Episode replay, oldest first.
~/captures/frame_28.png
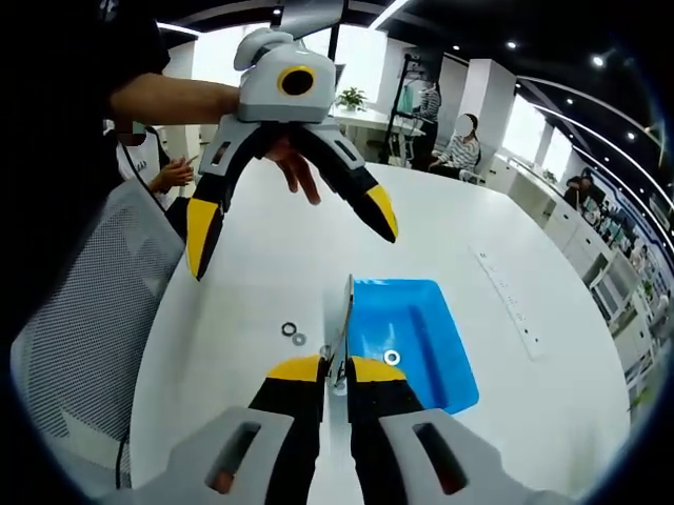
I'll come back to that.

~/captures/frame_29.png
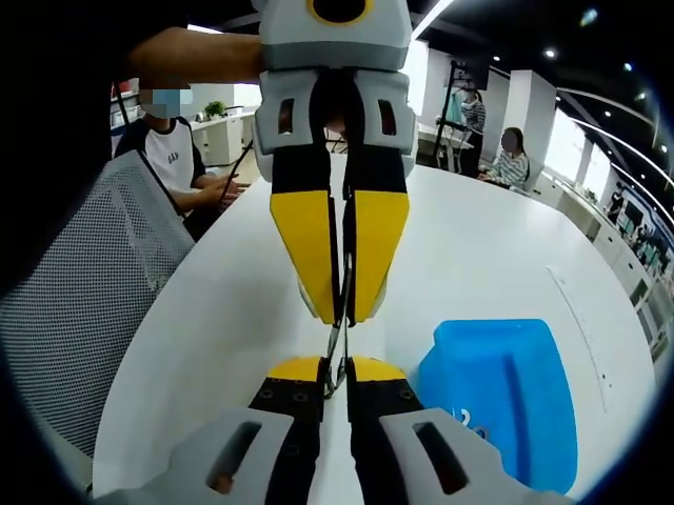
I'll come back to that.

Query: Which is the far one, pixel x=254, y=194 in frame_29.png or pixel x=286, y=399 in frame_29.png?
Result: pixel x=254, y=194 in frame_29.png
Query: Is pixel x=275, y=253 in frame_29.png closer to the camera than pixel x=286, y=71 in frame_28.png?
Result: no
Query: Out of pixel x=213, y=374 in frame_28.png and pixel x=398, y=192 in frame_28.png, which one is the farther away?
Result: pixel x=398, y=192 in frame_28.png
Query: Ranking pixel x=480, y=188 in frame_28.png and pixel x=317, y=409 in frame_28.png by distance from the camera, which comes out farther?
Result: pixel x=480, y=188 in frame_28.png
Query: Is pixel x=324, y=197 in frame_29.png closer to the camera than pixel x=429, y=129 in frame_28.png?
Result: yes
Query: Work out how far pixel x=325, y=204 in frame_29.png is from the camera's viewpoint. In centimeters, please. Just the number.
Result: 7.8
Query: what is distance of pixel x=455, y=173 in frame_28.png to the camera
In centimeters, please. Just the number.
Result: 174.3
